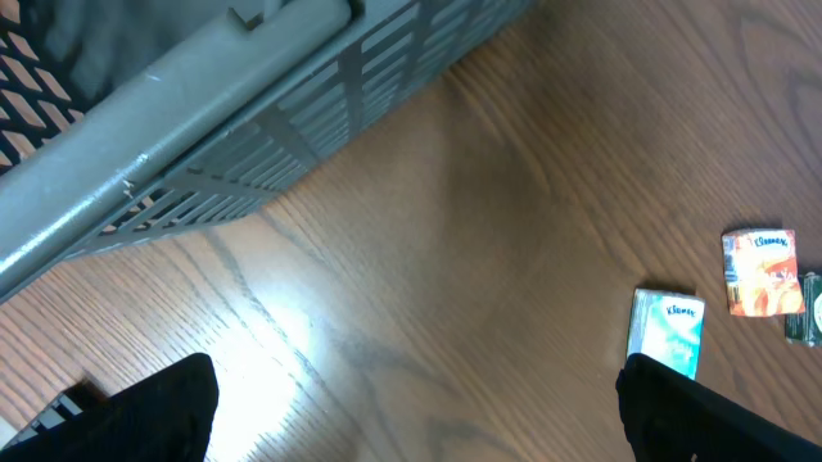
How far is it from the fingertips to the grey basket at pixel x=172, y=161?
About 92 mm
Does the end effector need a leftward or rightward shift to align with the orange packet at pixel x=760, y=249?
Right
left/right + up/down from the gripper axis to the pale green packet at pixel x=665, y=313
Right: 209 mm, down: 140 mm
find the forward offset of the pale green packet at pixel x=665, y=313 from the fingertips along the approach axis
About 209 mm
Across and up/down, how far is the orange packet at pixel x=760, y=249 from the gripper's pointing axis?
Right: 298 mm, down: 97 mm
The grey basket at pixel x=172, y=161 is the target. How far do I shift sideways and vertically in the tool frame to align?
Left: 70 mm, up: 38 mm
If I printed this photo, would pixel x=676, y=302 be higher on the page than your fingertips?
Yes
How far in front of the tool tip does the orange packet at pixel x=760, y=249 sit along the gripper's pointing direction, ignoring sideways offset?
About 242 mm
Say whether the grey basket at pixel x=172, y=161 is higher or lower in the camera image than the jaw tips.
Higher
